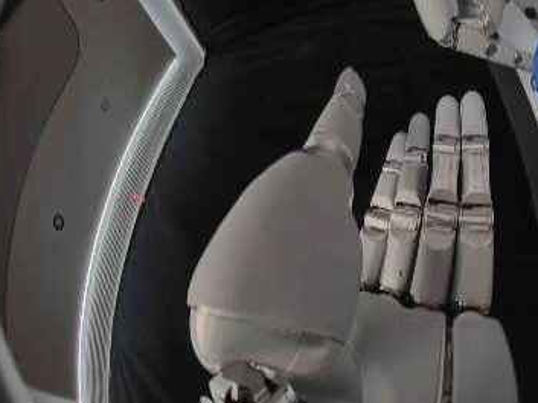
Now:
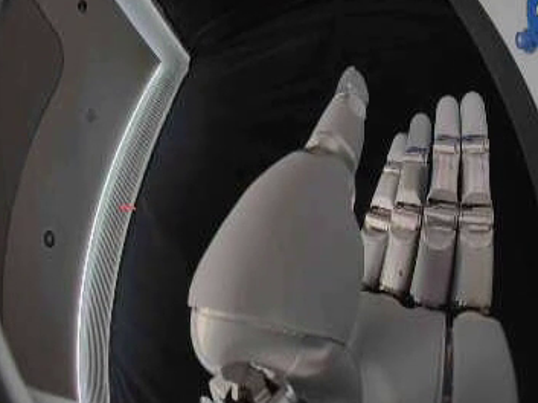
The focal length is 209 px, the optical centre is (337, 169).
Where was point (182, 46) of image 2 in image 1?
[198, 42]
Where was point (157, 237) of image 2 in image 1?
[166, 228]
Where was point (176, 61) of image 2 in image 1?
[191, 56]
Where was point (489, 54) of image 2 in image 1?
[501, 83]
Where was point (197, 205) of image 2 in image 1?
[207, 201]
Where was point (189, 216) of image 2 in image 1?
[199, 210]
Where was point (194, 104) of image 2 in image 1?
[207, 100]
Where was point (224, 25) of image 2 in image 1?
[240, 24]
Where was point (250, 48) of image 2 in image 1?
[265, 49]
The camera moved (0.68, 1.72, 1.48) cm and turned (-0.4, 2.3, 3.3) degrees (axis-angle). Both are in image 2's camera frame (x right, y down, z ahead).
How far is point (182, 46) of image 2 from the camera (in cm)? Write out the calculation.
Match in image 1: (198, 42)
Lens distortion: too large to triangulate
Depth: about 121.7 cm
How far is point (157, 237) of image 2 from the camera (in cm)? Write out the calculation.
Match in image 1: (166, 228)
Lens distortion: too large to triangulate
Depth: about 77.4 cm
